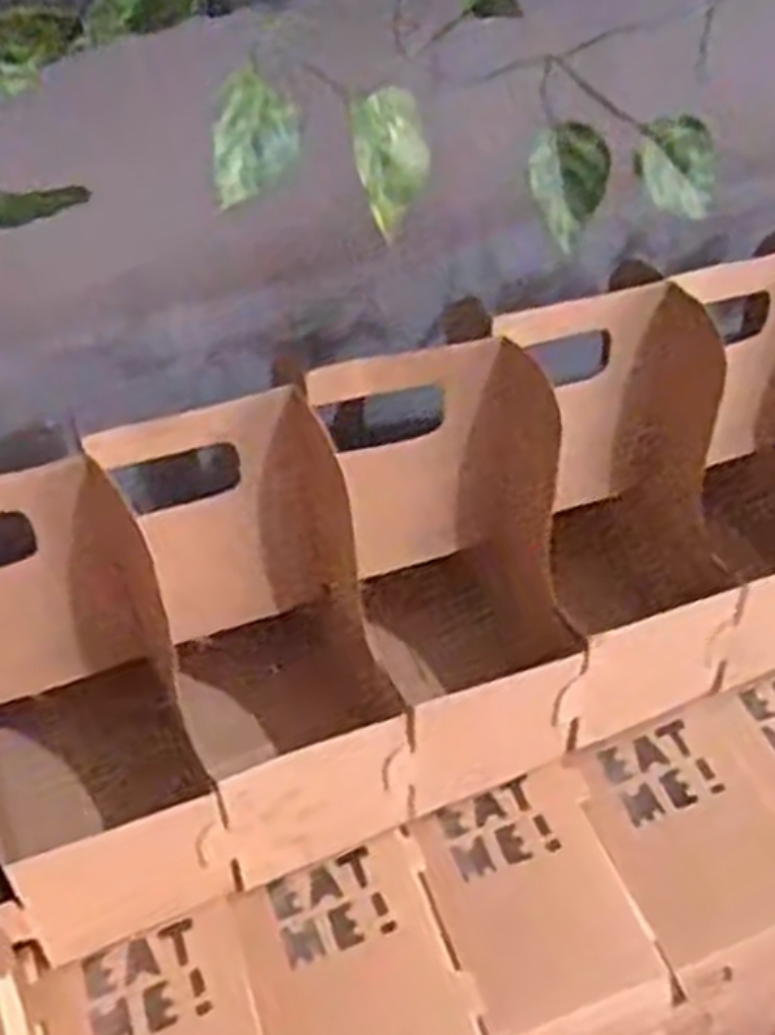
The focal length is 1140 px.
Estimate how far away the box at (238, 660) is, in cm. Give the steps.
Edge pixels: (191, 410), (352, 848)
Real span ≈ 22.3 cm
Apparent span = √((352 - 191)² + (848 - 410)²) = 467 px
Distance = focal length × real span / apparent span = 1140 × 22.3 / 467 = 54.4 cm
